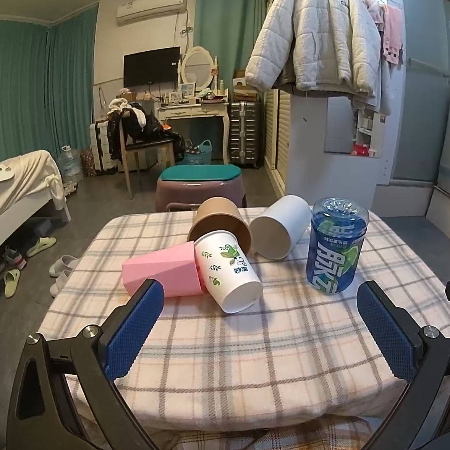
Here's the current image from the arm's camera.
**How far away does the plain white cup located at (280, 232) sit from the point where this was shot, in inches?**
around 12.8 in

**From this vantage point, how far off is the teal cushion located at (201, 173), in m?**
around 0.861 m

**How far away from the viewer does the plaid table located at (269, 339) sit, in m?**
around 0.227 m

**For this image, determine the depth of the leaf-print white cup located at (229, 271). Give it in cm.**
around 24.5 cm

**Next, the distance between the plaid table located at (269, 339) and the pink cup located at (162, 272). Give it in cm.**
around 14.0 cm

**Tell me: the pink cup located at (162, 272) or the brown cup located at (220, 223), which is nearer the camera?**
the pink cup

